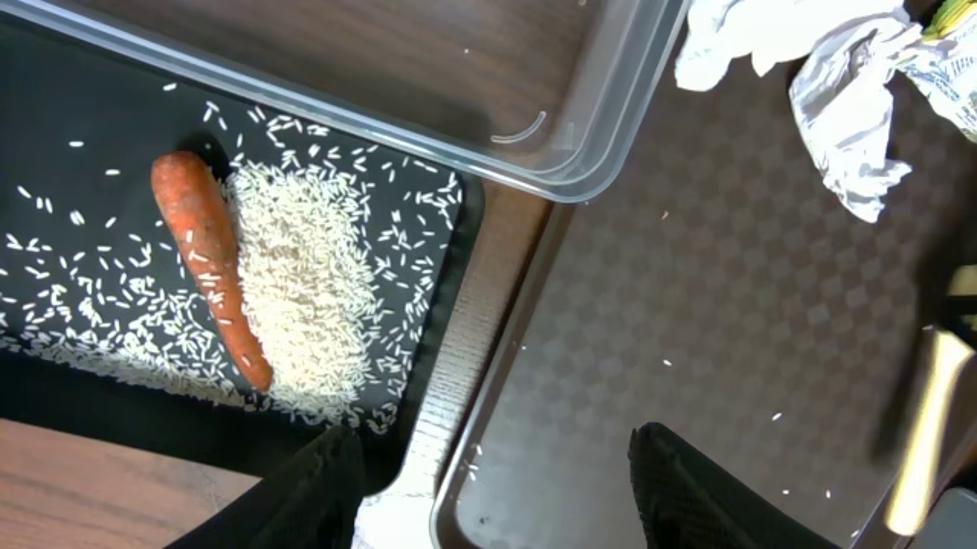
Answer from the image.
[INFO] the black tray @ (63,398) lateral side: Left
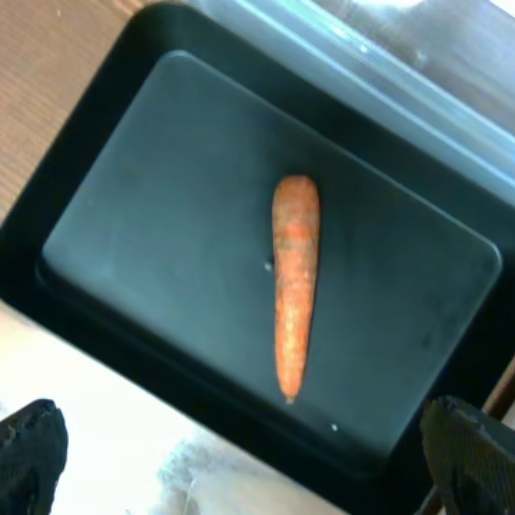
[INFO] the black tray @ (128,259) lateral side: Left
